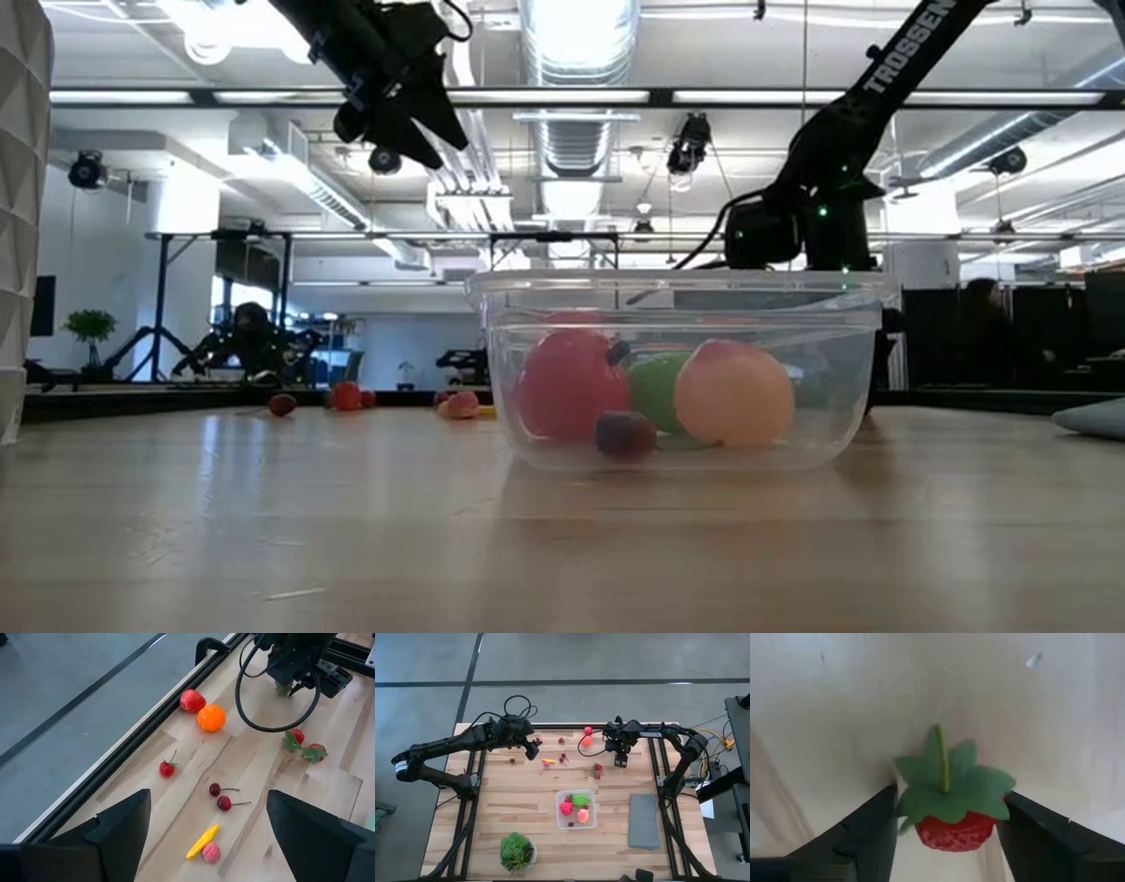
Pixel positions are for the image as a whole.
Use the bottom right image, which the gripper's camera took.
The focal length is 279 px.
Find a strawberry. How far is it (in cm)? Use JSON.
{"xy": [951, 821], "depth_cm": 9.0}
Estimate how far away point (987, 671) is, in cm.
9.5
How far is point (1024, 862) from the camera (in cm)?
8.2
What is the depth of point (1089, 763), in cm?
11.6
